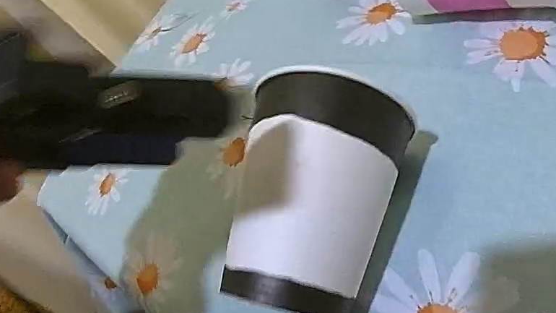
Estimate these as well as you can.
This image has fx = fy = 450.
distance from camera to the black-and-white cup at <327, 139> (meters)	0.163
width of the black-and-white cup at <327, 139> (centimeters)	5.9
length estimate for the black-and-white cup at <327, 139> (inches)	3.6
